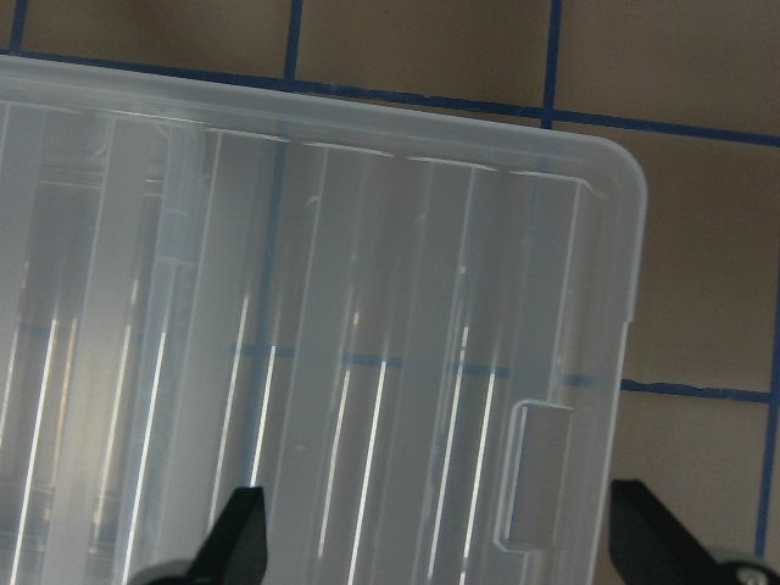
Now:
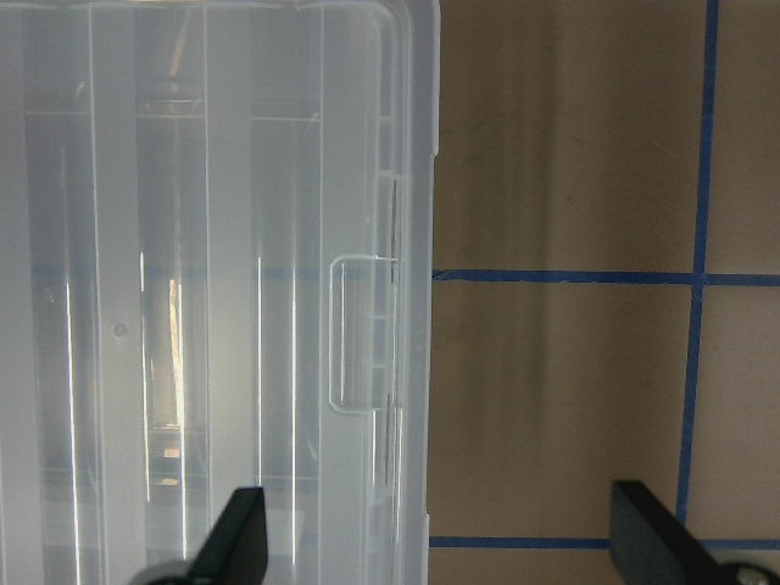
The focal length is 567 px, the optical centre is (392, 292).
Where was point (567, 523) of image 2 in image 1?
out of view
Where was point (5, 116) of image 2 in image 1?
out of view
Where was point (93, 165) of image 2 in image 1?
out of view
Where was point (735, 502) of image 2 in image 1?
out of view
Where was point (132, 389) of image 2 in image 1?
out of view
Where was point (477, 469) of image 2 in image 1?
hidden
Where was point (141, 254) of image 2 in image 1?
out of view
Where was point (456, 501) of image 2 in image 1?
hidden
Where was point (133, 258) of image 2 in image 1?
out of view
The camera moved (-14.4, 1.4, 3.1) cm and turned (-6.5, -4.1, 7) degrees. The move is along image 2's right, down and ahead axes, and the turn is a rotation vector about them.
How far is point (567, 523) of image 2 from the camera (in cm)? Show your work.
Match in image 1: out of view, so can't triangulate
Depth ≈ 50.7 cm
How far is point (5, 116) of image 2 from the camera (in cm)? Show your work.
Match in image 1: out of view, so can't triangulate
Depth ≈ 38.1 cm
